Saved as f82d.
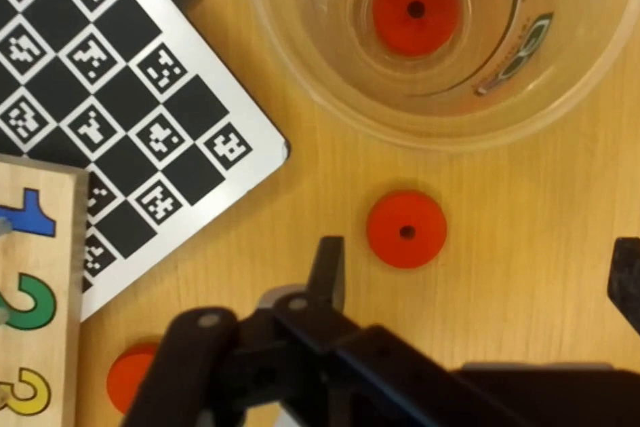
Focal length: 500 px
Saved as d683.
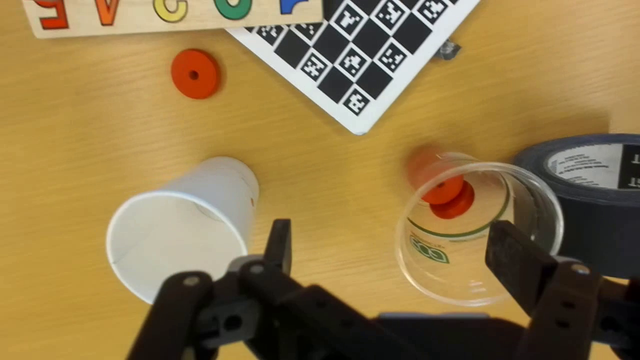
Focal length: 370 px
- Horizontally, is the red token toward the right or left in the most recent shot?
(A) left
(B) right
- (A)
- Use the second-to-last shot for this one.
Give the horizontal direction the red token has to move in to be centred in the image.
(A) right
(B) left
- (A)
